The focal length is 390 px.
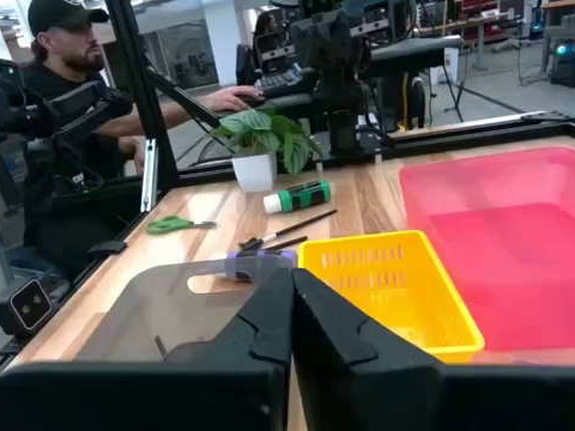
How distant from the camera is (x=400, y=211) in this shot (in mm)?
542

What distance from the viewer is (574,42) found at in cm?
425.5

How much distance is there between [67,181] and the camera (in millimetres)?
814

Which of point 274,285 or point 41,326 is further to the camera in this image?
point 41,326

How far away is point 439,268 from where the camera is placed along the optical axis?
12.31 inches

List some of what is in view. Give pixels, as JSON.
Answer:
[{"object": "dark cap", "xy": [62, 14]}]

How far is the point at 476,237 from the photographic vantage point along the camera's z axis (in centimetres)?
45.3

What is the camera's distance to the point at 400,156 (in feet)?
2.426

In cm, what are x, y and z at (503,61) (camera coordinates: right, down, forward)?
(260.0, -186.0, 490.8)

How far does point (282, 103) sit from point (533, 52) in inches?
214.82

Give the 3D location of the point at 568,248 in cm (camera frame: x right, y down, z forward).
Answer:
(27.9, 3.3, 41.0)

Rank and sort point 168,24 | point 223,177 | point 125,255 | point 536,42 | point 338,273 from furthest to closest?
point 536,42, point 168,24, point 223,177, point 125,255, point 338,273

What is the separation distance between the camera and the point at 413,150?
2.412ft

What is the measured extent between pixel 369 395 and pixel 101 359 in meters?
0.281

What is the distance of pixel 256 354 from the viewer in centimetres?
6.0

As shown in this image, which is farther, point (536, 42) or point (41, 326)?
point (536, 42)

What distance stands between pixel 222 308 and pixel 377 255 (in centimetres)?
15.4

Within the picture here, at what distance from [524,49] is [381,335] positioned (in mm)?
6014
